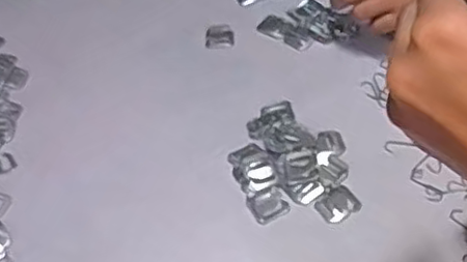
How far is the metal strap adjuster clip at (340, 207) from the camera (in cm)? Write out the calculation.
Edges: (321, 217), (352, 192)
Real size: about 3.5 cm
Apparent size = sqrt((352 - 321)^2 + (217 - 192)^2) = 40 px
Focal length: about 690 px
Distance = focal length * real size / apparent size = 690 * 3.5 / 40 = 60.4 cm
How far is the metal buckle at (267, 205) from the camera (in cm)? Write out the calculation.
Edges: (250, 212), (282, 194)
Real size: about 3.2 cm
Apparent size = sqrt((282 - 250)^2 + (212 - 194)^2) = 37 px
Distance = focal length * real size / apparent size = 690 * 3.2 / 37 = 59.7 cm
